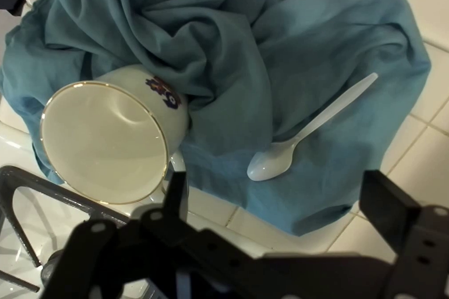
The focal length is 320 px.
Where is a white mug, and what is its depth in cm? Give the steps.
Location: (102, 141)
Endpoints: (72, 187), (151, 74)
Apparent size = sqrt((151 - 72)**2 + (187 - 74)**2) = 138 px
True size ~ 10.1 cm
Depth = focal length * true size / apparent size = 320 * 10.1 / 138 = 23.4 cm
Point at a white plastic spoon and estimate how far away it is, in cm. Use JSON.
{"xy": [280, 159], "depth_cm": 29.4}
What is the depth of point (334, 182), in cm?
27.7
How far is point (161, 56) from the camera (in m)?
0.240
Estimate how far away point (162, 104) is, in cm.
22.4
